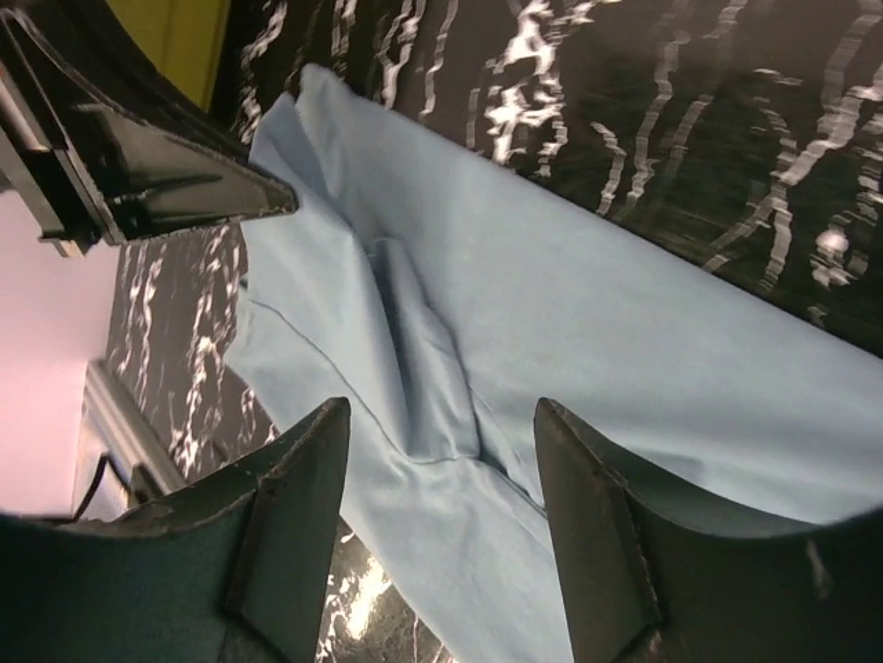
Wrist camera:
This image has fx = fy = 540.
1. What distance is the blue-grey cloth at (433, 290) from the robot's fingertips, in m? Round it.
0.18 meters
